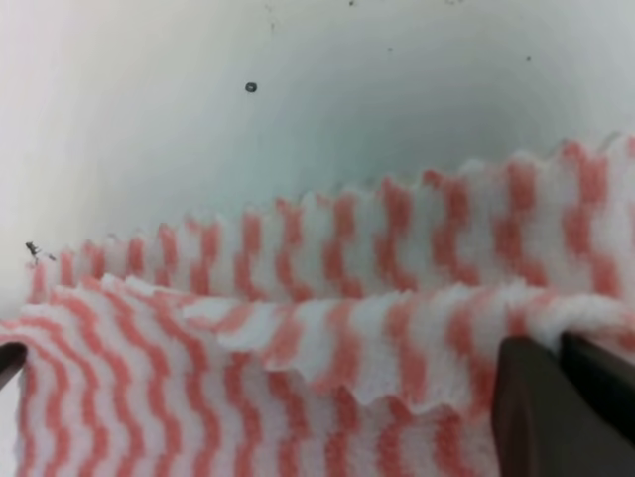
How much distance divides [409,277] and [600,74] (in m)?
0.064

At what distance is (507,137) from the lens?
5.84 inches

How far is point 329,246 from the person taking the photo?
15.7 centimetres

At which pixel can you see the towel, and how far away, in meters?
(299, 299), 0.160 meters

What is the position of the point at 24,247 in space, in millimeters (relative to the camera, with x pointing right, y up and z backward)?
(-99, 3, -214)

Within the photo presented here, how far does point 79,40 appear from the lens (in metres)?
0.207

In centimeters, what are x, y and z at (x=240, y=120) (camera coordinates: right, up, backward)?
(-2.0, 4.0, -17.9)

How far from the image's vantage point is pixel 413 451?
142mm

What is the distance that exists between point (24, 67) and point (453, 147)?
0.518ft

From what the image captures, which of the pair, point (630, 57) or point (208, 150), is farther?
point (208, 150)

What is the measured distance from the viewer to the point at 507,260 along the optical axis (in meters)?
0.136

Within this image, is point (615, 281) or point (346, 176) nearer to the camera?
point (615, 281)

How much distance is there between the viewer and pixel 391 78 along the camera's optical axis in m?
0.161

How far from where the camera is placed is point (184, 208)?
186 mm

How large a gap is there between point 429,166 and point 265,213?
4.7cm

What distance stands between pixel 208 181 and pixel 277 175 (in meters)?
0.023

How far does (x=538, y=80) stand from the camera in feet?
0.481

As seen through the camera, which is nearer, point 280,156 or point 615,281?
point 615,281
